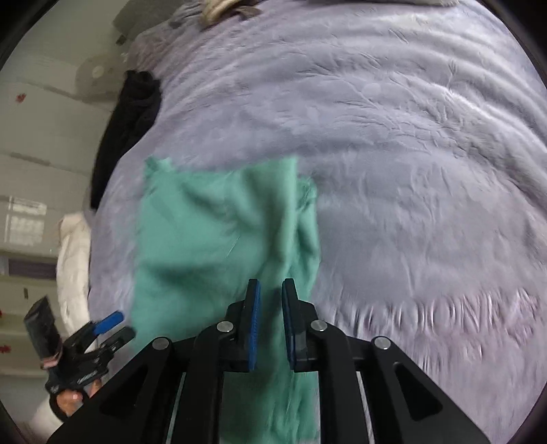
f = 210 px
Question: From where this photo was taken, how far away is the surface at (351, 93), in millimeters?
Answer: It's about 163 millimeters away.

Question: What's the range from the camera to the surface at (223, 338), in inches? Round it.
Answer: Approximately 3 inches.

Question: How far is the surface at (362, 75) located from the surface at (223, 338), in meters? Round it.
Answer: About 0.25 meters apart.

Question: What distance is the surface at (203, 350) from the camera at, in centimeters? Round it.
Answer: 7 centimeters or so.

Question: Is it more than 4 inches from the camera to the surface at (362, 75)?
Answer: Yes.

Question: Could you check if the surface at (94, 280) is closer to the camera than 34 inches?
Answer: Yes.

